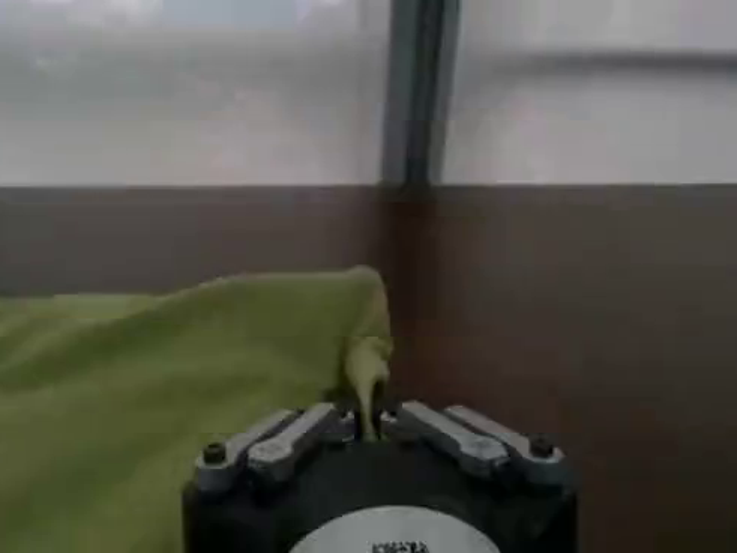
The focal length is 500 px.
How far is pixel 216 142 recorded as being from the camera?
708 millimetres

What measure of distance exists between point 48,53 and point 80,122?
90mm

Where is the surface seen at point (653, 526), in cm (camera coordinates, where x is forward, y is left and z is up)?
(19.2, -10.7, -9.4)

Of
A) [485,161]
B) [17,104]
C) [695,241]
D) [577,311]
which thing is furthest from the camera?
[485,161]

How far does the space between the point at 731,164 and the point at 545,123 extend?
334mm

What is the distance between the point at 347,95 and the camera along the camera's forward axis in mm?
715

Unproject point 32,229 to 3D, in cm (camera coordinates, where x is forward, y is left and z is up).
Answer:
(39.5, 28.1, 3.9)

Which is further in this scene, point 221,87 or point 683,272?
point 221,87

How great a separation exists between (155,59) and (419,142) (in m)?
0.393

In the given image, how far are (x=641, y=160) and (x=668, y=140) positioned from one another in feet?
0.155

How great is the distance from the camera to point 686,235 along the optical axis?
43.7 cm

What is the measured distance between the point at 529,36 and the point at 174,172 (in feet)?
1.793

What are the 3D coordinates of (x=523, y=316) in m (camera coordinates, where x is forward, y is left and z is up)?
(0.318, -0.097, -0.025)

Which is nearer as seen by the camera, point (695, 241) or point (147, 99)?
point (695, 241)

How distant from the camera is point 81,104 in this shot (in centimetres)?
64.9

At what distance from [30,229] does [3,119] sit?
1.201 feet

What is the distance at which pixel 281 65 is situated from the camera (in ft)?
2.224

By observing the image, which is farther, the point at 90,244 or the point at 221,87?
the point at 221,87

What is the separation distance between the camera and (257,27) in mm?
650

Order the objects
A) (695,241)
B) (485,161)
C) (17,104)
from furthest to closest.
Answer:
1. (485,161)
2. (17,104)
3. (695,241)

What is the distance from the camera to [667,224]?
1.498 ft

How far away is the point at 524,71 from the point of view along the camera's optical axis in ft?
2.425

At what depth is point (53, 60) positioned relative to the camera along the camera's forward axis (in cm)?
61.9
